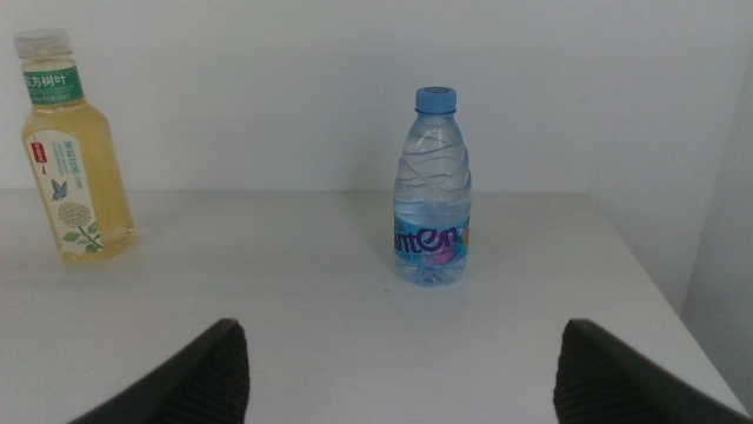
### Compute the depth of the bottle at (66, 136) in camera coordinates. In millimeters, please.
457

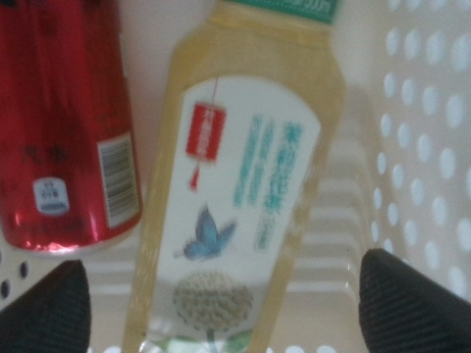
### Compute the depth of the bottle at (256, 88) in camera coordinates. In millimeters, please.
175

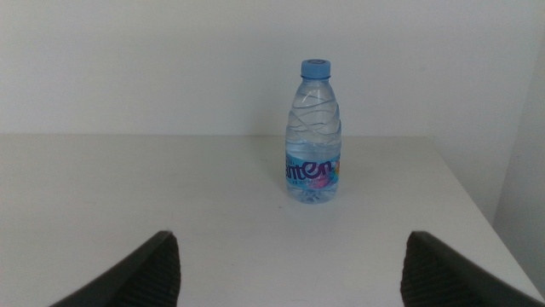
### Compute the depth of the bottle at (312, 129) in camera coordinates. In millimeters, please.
424

